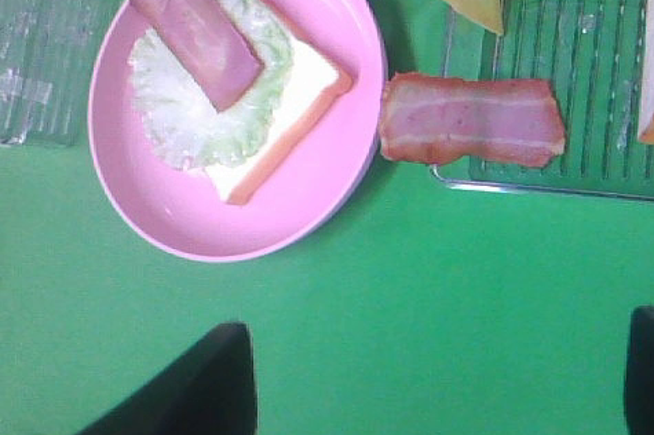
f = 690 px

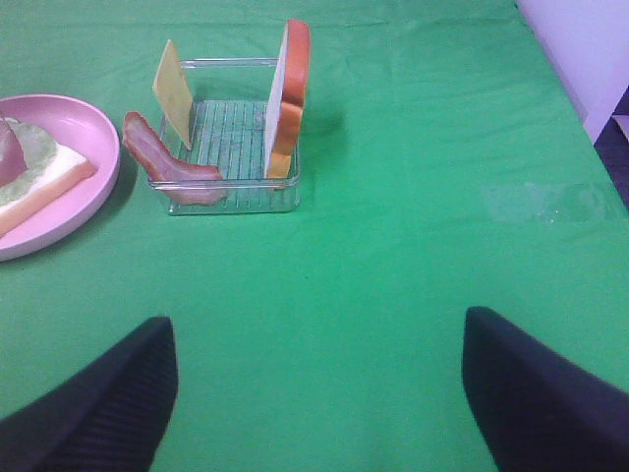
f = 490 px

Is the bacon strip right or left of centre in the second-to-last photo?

right

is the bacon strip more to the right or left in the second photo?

left

